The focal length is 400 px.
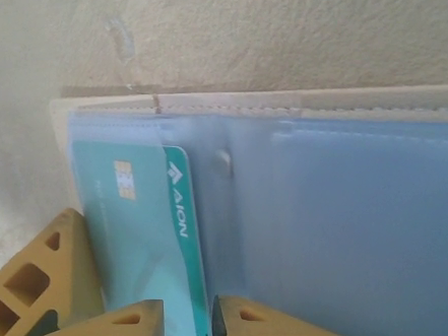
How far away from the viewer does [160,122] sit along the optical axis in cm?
10.0

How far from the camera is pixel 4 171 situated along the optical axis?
0.704 feet

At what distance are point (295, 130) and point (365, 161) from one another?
0.014 m

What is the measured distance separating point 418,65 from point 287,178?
0.099 feet

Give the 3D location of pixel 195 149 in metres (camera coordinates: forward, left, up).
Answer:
(0.094, 0.007, 0.005)

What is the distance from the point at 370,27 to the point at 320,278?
0.159ft

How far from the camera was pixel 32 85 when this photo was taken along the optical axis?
0.519 feet

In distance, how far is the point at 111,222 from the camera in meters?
0.120

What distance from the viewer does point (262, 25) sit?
7.9 cm

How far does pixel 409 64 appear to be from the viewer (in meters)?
0.064

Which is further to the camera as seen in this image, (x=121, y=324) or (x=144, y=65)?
(x=144, y=65)

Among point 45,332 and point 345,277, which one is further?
point 45,332

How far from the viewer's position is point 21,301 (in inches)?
4.21

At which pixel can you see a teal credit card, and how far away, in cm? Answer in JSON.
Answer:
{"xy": [138, 235], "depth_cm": 11.4}

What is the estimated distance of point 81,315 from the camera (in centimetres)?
11.4

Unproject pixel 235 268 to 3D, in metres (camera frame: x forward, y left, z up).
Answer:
(0.098, -0.003, -0.025)

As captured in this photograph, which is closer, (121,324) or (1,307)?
(121,324)

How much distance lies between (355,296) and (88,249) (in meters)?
0.088
